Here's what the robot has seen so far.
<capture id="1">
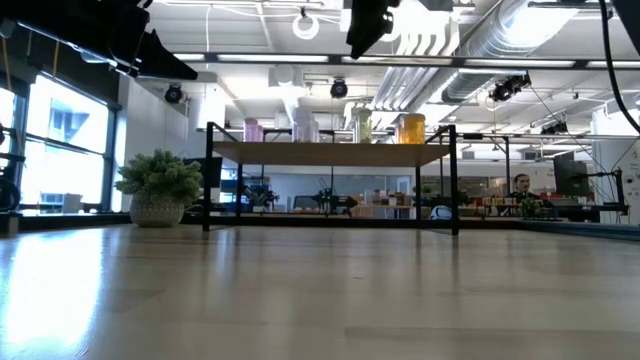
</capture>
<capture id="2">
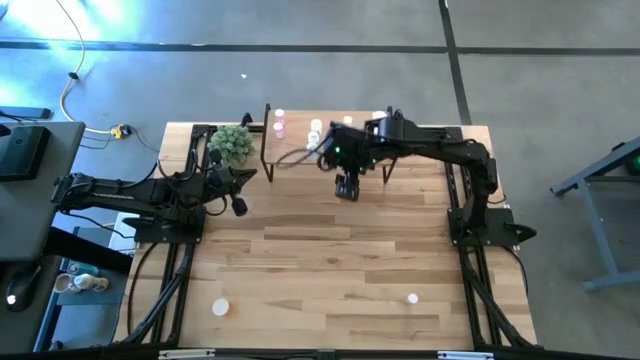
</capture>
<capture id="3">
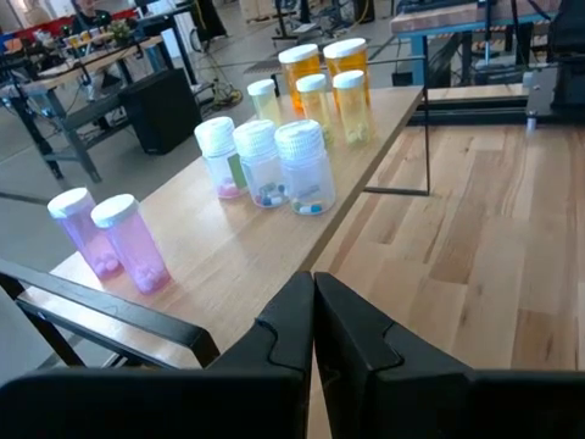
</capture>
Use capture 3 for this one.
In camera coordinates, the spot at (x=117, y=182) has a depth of 2.91 meters.
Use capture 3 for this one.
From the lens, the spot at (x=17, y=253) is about 2.36 meters away.
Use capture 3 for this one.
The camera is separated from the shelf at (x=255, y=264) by 0.25 meters.
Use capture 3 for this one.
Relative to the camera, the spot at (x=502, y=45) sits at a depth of 2.40 meters.
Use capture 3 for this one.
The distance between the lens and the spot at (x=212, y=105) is 3.76 meters.
